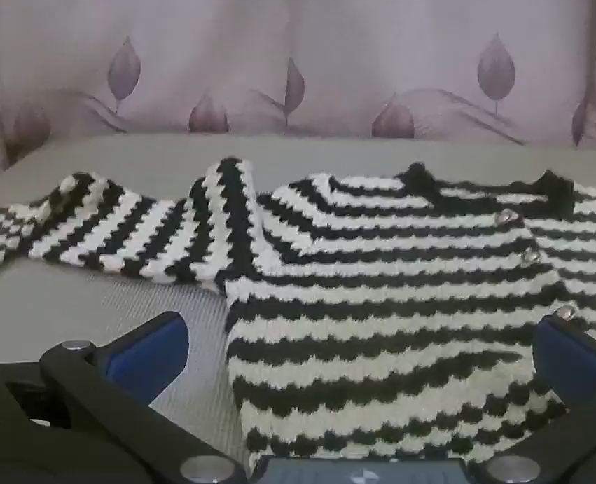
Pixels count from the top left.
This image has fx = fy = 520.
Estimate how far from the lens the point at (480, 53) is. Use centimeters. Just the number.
63.3
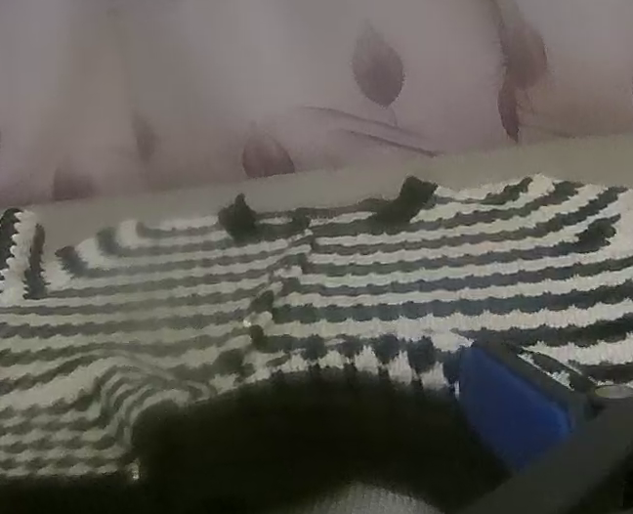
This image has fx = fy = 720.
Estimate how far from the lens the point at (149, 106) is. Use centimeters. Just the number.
80.2
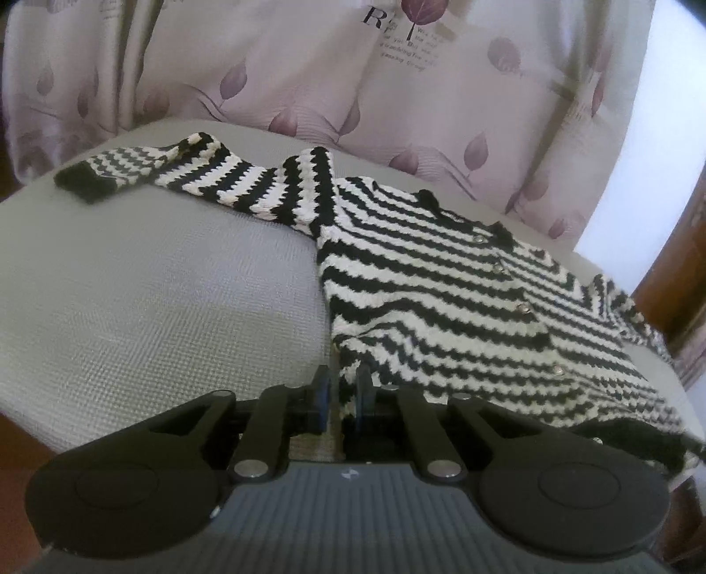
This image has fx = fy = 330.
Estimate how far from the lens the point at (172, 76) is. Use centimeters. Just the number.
47.2
